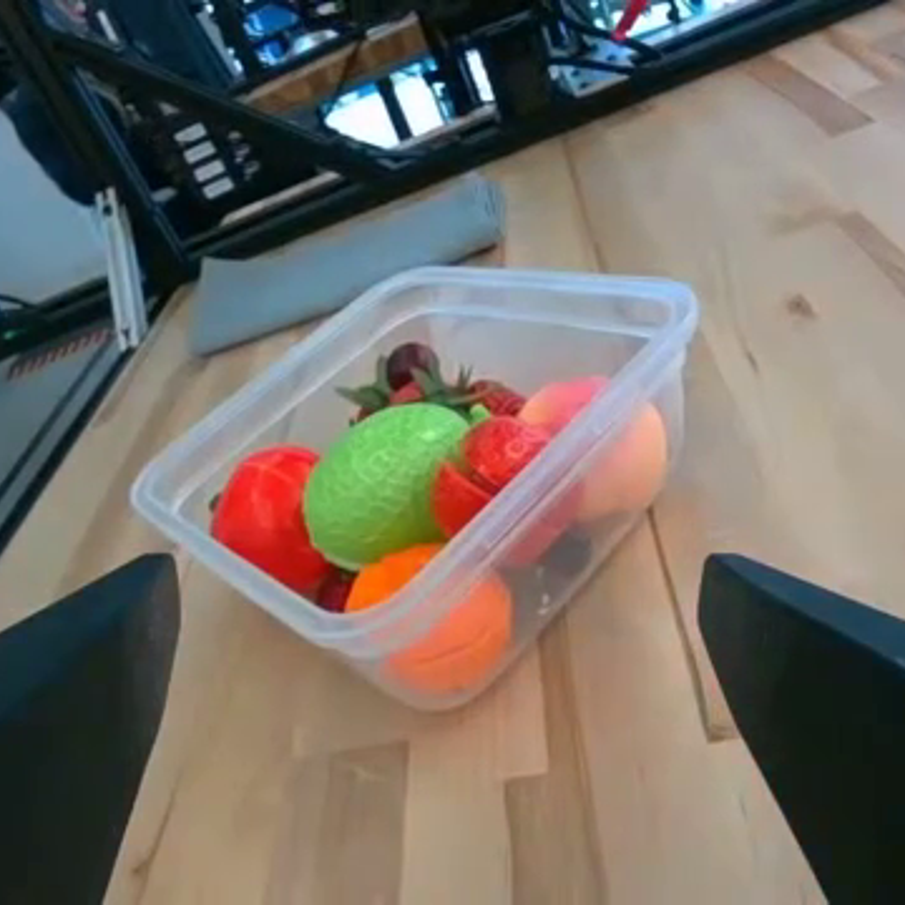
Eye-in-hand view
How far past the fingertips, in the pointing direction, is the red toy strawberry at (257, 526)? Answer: Looks like 17.7 cm.
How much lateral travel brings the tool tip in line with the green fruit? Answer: That's 1.8 cm to the left.
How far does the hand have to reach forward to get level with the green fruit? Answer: Roughly 15.5 cm.
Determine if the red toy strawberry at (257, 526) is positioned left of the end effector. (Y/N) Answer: Y
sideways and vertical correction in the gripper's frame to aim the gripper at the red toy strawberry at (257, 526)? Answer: Shift 5.8 cm to the left and 7.7 cm down.
